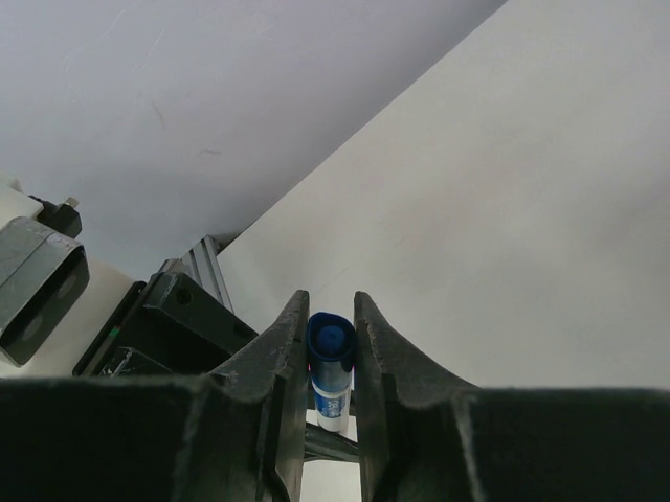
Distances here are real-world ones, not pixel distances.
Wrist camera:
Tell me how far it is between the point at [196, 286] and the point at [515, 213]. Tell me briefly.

Straight-line distance, the point at [196, 286] to the point at [515, 213]: 38.1cm.

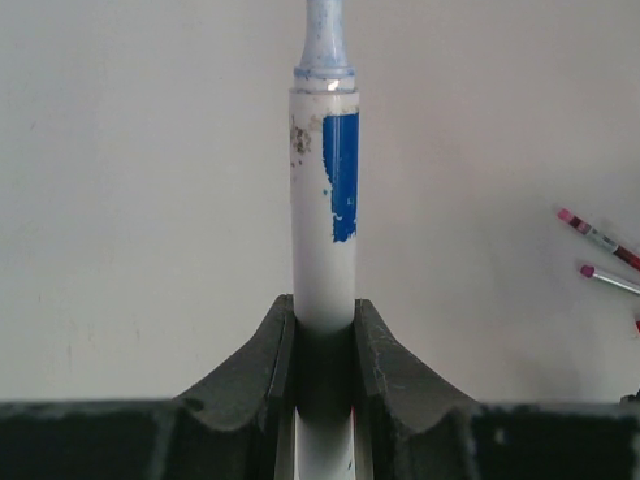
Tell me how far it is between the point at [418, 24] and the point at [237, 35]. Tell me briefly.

Straight-line distance, the point at [418, 24] to the point at [237, 35]: 18.0cm.

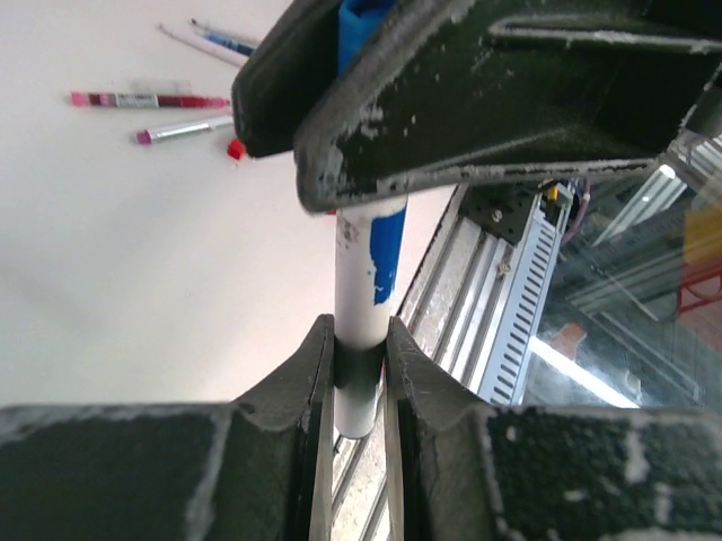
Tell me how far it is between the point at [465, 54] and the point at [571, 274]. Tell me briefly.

Straight-line distance, the point at [465, 54] to the point at [571, 274]: 46.0cm.

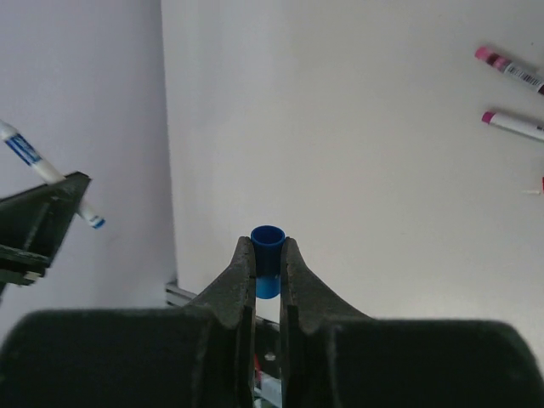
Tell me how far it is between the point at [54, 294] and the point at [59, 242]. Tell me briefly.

Straight-line distance, the point at [54, 294] to the point at [59, 242]: 44.6cm.

